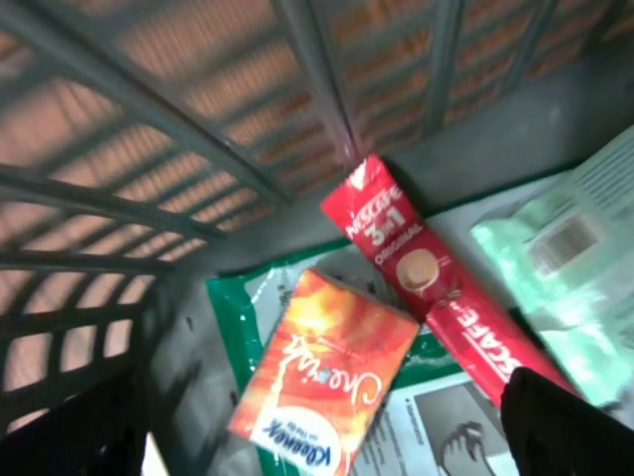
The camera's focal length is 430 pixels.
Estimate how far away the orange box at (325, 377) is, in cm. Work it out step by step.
Actual span ≈ 4.8 cm
Edge pixels: (267, 349), (379, 404)
Apparent span = √((379 − 267)² + (404 − 349)²) = 125 px
Depth = focal length × actual span ÷ apparent span = 430 × 4.8 ÷ 125 = 16.5 cm
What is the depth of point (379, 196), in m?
0.187
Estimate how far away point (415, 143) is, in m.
0.197
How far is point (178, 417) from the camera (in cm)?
21.3
